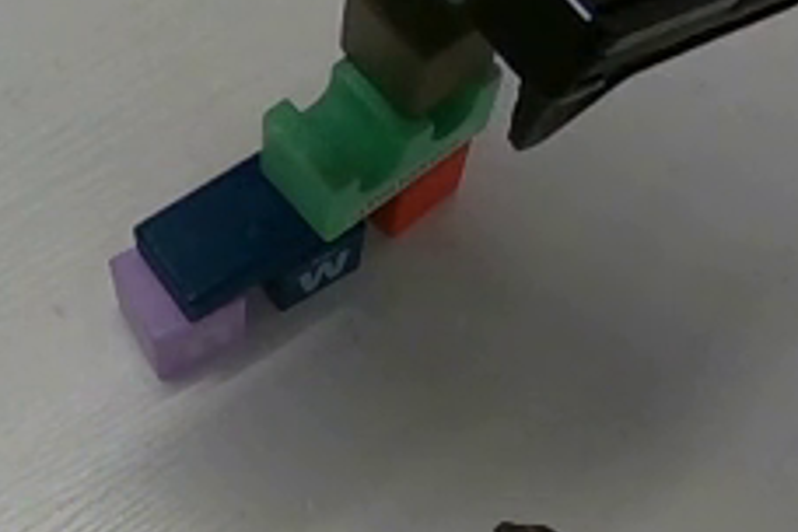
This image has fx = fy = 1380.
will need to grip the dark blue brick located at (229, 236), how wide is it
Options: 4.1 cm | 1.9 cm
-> 4.1 cm
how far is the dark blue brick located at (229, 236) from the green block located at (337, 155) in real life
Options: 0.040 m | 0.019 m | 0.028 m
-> 0.040 m
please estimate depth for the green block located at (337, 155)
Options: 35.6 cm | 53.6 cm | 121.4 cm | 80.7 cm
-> 35.6 cm
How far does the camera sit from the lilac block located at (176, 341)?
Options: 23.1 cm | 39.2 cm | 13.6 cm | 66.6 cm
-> 39.2 cm
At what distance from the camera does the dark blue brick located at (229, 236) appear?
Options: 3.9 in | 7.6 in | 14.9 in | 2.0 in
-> 14.9 in
